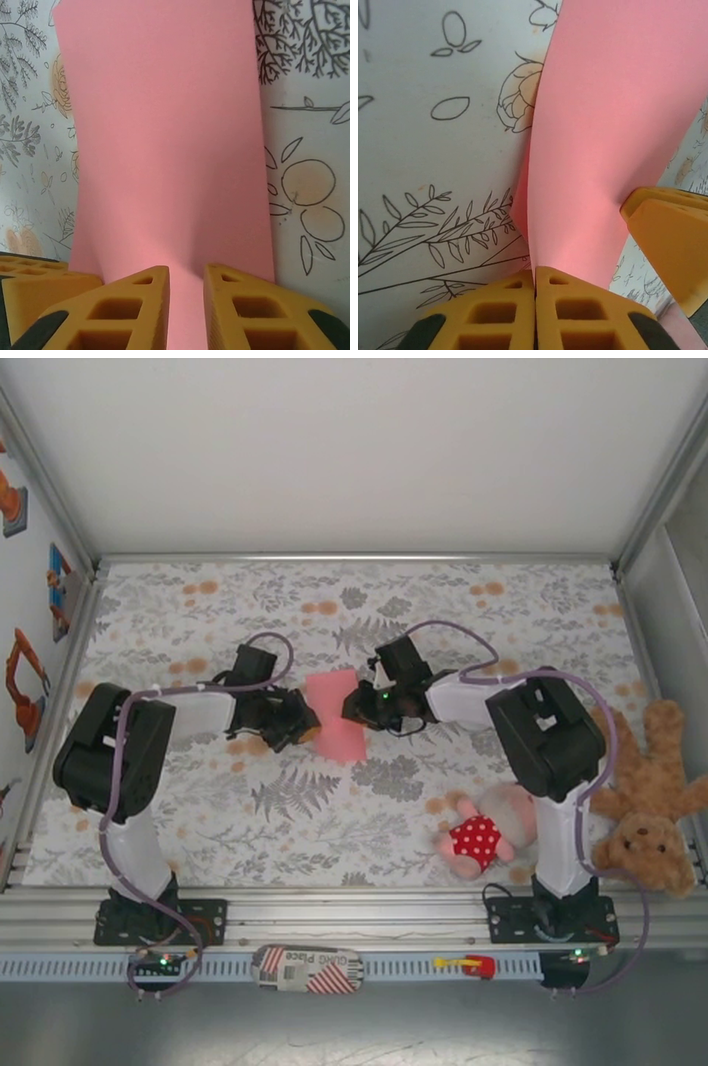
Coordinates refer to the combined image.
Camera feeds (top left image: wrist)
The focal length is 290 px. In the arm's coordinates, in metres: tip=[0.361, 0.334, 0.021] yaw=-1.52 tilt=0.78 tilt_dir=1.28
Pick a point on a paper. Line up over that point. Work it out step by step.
Paper: at (164, 124)
Spot straight below the gripper: (196, 274)
Offset right in the picture: about -0.013 m
Offset up in the picture: about 0.049 m
Picture right, in the arm's axes = (cos(yaw), sin(yaw)) = (cos(-1.52), sin(-1.52)) = (0.051, -0.999)
Picture up, in the arm's axes = (-sin(yaw), cos(yaw)) = (0.999, 0.051)
Move = offset right * picture right + offset up * picture up = -0.013 * (0.051, -0.999) + 0.049 * (0.999, 0.051) = (0.048, 0.015) m
New position = tip + move = (0.361, 0.334) + (0.048, 0.015) = (0.409, 0.349) m
Length of the move = sqrt(0.048^2 + 0.015^2) = 0.050 m
Lined up before moving (within 0.02 m)? 0.050 >= 0.02, so no
